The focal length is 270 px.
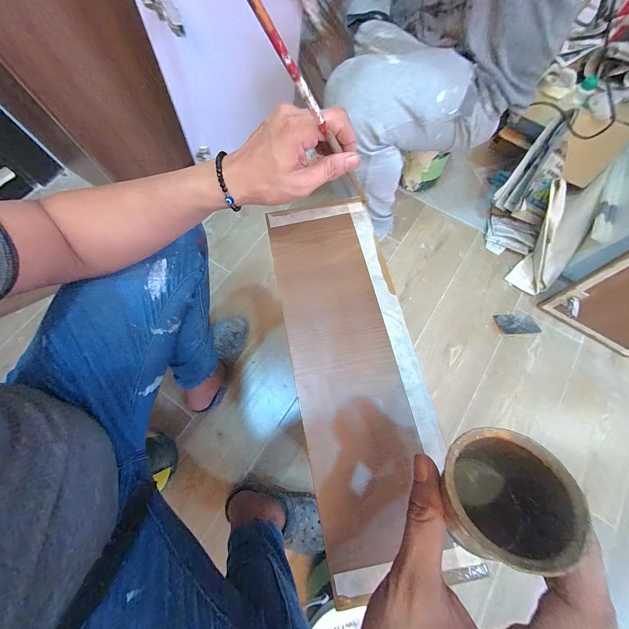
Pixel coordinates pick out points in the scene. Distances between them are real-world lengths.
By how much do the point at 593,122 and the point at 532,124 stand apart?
15.0cm

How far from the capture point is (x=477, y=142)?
25.51 inches

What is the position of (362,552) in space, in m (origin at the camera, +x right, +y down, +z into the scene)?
(0.046, 0.228, 0.255)

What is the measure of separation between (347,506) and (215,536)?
1.876ft

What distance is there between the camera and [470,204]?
0.975 meters

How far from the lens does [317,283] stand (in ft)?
1.158

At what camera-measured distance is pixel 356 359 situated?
318 mm

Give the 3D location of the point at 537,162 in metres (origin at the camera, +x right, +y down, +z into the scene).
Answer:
(0.647, -0.441, 0.770)

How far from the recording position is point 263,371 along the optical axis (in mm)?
770

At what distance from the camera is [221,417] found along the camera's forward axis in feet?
2.388

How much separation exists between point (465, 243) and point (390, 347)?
2.504ft

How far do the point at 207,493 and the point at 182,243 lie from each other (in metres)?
0.633

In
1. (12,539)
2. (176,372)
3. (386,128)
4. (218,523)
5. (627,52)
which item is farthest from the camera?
(627,52)

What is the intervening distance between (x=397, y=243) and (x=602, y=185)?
1.955 feet

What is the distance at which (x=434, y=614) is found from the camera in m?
0.131

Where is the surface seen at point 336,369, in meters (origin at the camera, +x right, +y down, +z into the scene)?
(0.026, 0.065, 0.314)

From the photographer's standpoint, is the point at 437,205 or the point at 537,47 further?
the point at 437,205

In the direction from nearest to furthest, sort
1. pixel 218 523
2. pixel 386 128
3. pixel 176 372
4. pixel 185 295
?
pixel 185 295 → pixel 386 128 → pixel 176 372 → pixel 218 523

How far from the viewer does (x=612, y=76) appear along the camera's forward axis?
795mm

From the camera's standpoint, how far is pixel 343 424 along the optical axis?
29.6 centimetres

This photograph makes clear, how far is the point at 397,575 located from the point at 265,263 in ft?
2.730

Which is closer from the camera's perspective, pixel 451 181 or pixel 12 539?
pixel 12 539

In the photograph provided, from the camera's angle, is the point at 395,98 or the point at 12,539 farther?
the point at 395,98
